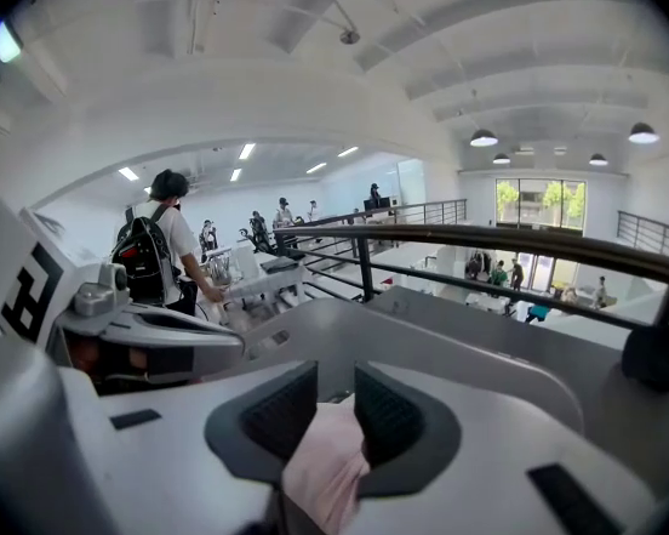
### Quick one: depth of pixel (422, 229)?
approx. 74.2 centimetres

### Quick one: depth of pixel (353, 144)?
approx. 264.5 centimetres

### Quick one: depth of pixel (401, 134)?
approx. 315.2 centimetres

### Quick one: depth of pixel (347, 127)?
approx. 243.3 centimetres

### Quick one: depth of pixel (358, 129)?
approx. 254.5 centimetres

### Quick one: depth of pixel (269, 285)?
approx. 128.4 centimetres

